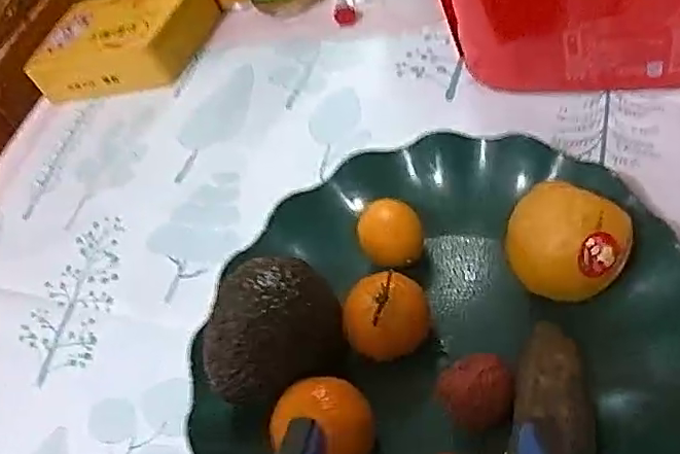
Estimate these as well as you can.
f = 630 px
(1) Could you tell me whether the avocado at (273, 332) would fit into a gap 5 cm wide? (yes/no)
Solution: No
(2) Tell me how far it is between the avocado at (273, 332) and the dark green dish at (644, 336). In centimetres, please.
Solution: Approx. 16.3 cm
